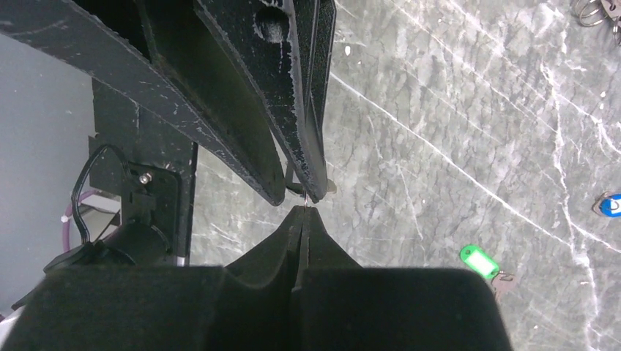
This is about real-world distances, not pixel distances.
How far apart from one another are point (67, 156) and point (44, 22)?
39.1 centimetres

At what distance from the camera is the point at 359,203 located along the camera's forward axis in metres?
0.35

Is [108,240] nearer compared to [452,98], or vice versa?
[452,98]

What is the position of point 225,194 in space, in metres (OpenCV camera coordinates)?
(-0.105, 0.024, 0.366)

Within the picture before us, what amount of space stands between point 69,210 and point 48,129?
103 millimetres

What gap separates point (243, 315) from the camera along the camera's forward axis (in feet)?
0.14

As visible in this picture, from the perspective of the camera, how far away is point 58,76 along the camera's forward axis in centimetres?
33.5

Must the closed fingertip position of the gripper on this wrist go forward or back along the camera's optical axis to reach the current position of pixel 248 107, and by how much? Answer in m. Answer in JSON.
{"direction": "back", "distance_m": 0.030}

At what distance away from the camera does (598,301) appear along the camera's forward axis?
1.157 feet

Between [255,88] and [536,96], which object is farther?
[536,96]

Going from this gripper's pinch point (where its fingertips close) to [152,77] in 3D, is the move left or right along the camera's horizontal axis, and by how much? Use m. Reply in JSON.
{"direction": "left", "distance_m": 0.035}

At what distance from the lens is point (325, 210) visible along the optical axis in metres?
0.36

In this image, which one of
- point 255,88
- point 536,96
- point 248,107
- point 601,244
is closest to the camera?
point 255,88

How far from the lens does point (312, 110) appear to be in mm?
109

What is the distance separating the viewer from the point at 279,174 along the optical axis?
0.454 ft

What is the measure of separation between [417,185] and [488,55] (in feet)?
0.45

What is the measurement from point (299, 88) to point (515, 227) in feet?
1.11

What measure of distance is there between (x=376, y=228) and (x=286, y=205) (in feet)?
0.34

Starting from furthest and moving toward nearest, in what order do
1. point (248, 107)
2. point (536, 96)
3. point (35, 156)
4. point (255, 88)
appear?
point (35, 156) > point (536, 96) > point (248, 107) > point (255, 88)

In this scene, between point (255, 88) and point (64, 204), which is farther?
point (64, 204)

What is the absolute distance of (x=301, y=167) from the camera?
112 mm

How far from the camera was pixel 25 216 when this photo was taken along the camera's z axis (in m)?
0.42

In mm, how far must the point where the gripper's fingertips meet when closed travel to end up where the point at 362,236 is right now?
227

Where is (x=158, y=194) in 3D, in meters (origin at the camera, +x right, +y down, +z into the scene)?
(-0.184, 0.024, 0.368)

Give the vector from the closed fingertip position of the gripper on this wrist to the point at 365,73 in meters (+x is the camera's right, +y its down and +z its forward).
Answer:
(0.052, -0.113, 0.147)

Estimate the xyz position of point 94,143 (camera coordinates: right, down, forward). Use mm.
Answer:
(-253, -35, 359)

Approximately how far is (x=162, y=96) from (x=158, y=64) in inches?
0.44
